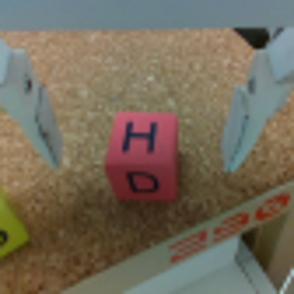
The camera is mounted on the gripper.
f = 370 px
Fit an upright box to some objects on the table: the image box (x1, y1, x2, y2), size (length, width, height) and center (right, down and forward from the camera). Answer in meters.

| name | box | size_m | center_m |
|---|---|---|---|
| pink letter cube | [105, 112, 178, 200] | [0.036, 0.035, 0.036] | [0.000, 0.007, 0.205] |

